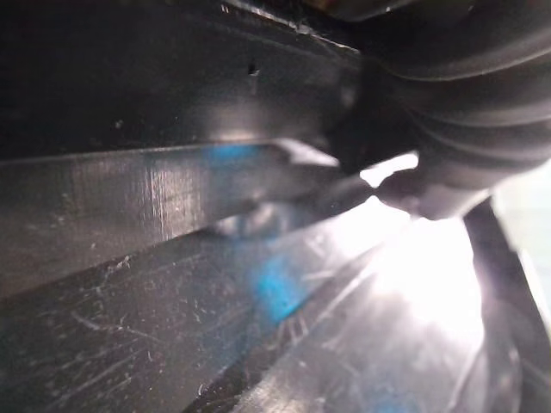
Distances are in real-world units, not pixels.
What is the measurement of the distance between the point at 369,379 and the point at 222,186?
0.09m

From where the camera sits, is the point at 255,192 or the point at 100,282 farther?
the point at 255,192

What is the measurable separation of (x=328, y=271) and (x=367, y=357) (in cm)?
3.5

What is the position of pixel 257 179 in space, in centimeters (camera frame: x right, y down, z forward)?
(-0.8, -1.1, 8.1)

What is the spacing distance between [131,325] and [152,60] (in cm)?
5.5

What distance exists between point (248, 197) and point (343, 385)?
7.2 centimetres

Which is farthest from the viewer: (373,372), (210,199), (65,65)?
(373,372)

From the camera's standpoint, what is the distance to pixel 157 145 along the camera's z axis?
58 millimetres

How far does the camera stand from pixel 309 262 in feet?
0.32

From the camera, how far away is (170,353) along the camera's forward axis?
0.06 metres

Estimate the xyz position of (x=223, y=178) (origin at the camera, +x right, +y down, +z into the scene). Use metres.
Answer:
(-0.017, -0.010, 0.073)

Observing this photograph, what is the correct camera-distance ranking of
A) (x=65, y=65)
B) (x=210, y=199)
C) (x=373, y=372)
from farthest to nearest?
1. (x=373, y=372)
2. (x=210, y=199)
3. (x=65, y=65)

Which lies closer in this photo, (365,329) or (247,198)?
(247,198)

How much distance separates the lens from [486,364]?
128 millimetres

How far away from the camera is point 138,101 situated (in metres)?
0.05

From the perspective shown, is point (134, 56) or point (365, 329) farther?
point (365, 329)

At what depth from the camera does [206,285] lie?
0.07 meters

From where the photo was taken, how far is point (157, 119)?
0.06 meters

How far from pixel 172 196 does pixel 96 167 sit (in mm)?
16

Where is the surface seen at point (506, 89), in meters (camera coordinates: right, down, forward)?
(0.044, -0.025, 0.052)

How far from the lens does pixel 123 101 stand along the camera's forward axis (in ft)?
0.16

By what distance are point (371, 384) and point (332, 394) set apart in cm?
1.9

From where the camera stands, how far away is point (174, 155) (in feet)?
0.20
